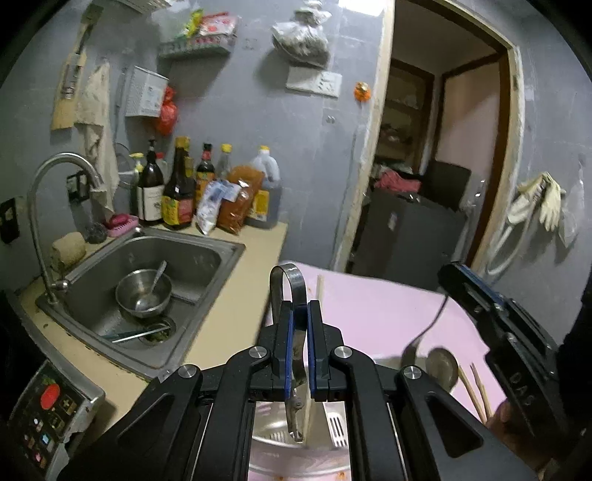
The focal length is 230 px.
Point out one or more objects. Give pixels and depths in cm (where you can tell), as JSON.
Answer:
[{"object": "steel tray", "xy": [273, 440]}, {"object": "induction cooker panel", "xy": [48, 418]}, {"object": "ladle", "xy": [440, 366], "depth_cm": 14.1}, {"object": "pink table", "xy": [370, 318], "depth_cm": 39.0}, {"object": "doorway", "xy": [437, 155], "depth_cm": 151.0}, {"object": "faucet", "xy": [33, 207]}]

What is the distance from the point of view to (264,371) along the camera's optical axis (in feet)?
0.233

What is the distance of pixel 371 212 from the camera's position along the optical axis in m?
1.511

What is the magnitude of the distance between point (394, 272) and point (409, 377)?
4.264 ft

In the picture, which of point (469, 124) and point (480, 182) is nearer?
point (480, 182)

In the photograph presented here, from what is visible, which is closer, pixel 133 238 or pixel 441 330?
pixel 441 330

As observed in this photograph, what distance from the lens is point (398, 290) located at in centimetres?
48.7

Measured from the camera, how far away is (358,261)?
5.504 ft

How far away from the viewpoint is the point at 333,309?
398 mm

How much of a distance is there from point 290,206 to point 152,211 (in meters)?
0.447

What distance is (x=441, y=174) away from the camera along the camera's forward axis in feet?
4.159

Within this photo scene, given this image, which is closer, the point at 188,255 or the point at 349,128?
the point at 188,255

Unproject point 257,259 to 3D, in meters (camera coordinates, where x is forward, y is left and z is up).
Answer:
(0.521, 0.093, -0.024)

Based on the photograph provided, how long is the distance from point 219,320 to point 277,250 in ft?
0.942

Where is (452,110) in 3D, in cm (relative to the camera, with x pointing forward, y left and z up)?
(121.7, -121.8, 109.1)

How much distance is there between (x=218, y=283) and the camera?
1.339ft

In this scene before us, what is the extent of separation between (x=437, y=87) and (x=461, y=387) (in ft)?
7.312

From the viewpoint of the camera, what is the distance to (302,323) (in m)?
0.111
